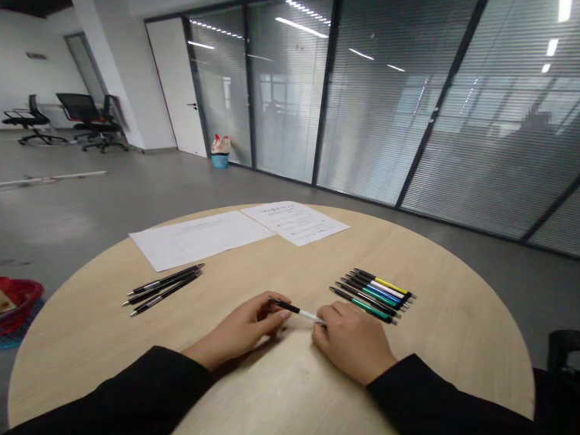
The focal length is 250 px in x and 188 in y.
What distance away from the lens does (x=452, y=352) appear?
13.66 inches

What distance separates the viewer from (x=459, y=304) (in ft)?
1.471

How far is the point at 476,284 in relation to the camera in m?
0.502

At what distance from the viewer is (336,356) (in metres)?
0.301

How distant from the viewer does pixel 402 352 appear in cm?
34.9

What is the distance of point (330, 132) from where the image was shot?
2.837 metres

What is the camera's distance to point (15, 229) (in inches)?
83.81

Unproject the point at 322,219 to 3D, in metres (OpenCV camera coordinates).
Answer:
(0.106, 0.008, 0.783)

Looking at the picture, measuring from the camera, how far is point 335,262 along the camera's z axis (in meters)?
0.564

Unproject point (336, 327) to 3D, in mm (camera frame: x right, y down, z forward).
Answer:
(64, 195, 314)

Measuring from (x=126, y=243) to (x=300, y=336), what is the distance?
495 mm

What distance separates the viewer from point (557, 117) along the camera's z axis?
17.361 feet

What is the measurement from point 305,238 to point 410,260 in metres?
0.280

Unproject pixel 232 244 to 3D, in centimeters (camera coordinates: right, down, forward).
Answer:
(-13.9, 9.0, 62.1)
